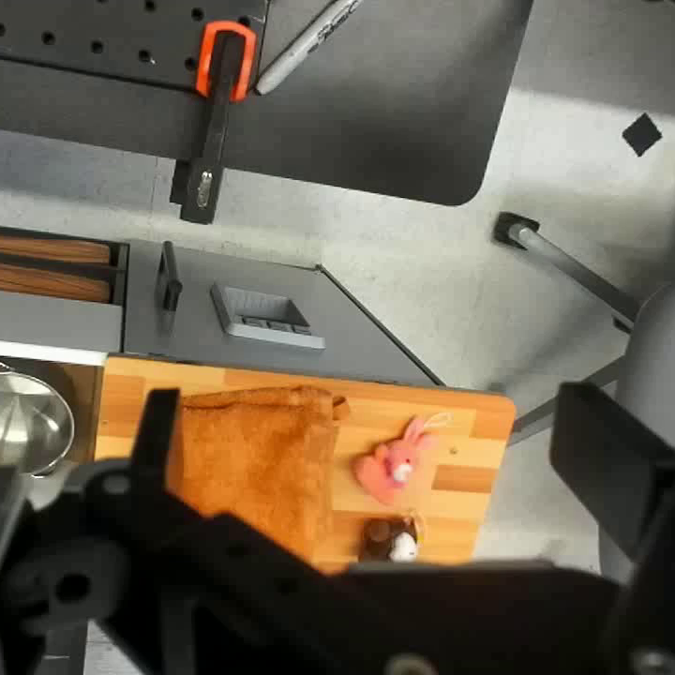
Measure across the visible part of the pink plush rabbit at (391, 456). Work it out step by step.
Real size ≈ 8.8 cm
Endpoints: (367, 491), (419, 417)
Size in the image = sqrt((419 - 367)^2 + (491 - 417)^2) = 90 px
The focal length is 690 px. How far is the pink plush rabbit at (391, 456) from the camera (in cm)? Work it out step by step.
Distance from the camera = focal length * real size / size in the image = 690 * 8.8 / 90 = 67.5 cm
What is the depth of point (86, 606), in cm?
11.4
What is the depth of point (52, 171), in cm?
107.6
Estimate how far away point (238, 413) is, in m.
0.604
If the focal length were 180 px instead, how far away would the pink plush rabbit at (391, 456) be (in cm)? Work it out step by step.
Distance from the camera = focal length * real size / size in the image = 180 * 8.8 / 90 = 17.6 cm
